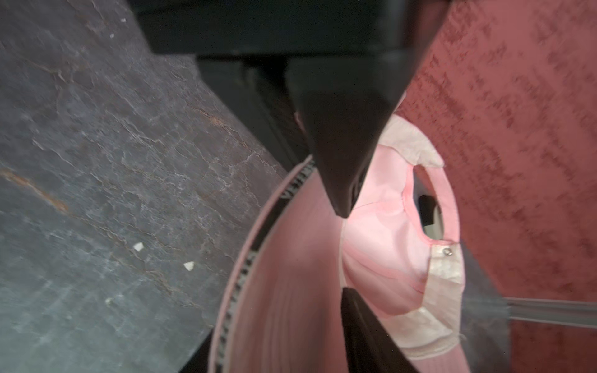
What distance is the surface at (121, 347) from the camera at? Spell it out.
one hundred seventy-two millimetres
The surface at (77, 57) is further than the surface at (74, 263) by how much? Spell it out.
forty-seven millimetres
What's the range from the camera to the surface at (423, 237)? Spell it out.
two hundred forty millimetres
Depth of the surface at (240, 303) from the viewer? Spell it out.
fifty-one millimetres
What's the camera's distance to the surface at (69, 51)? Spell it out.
two hundred nineteen millimetres
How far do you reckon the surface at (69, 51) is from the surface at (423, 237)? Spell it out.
four hundred twenty-eight millimetres
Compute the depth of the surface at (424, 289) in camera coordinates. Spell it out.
two hundred twenty-nine millimetres
